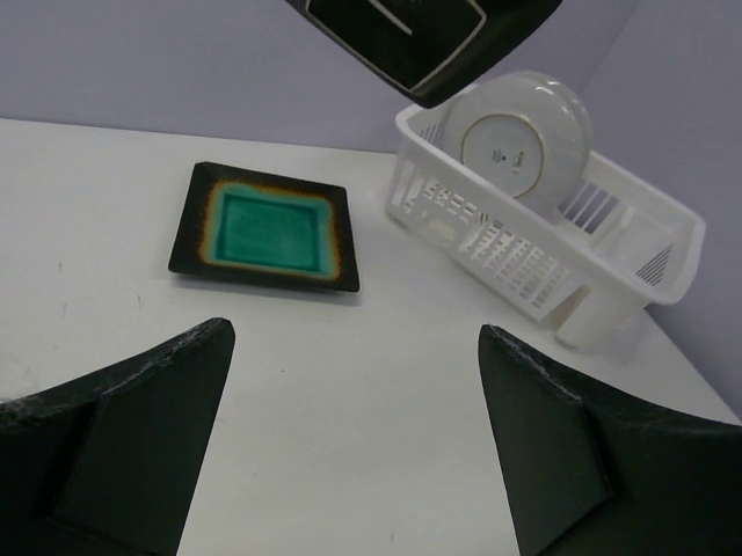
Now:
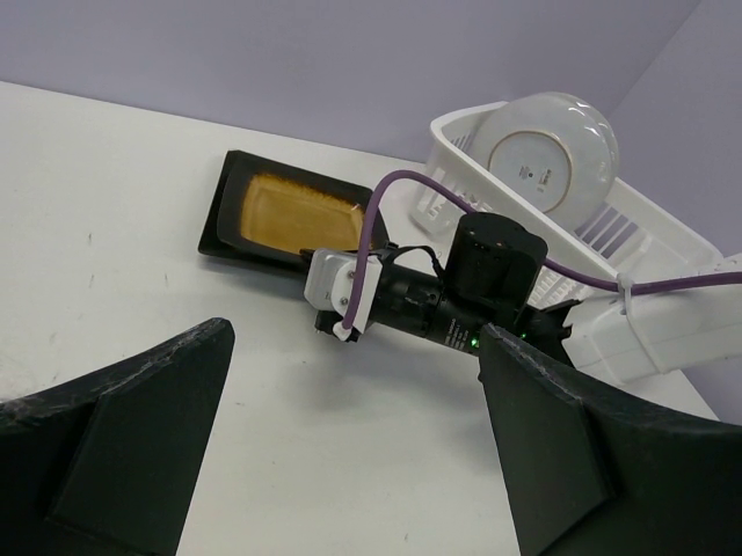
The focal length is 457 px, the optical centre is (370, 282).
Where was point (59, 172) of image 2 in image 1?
[24, 202]
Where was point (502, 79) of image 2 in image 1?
hidden
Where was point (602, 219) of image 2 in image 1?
[582, 195]
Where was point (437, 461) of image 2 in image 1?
[422, 458]
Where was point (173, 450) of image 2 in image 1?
on the gripper
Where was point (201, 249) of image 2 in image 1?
[171, 267]
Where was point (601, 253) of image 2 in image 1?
[584, 229]
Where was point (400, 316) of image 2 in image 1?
moved
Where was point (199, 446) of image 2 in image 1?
on the gripper
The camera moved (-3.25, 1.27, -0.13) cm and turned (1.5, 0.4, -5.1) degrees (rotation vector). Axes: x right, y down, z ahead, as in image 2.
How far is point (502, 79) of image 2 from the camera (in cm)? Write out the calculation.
Same point in image 1: hidden, so can't triangulate
Estimated depth ~ 75.1 cm
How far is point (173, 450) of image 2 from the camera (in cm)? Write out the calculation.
Same point in image 1: it moves with the camera, so can't triangulate
Estimated depth ~ 10.8 cm
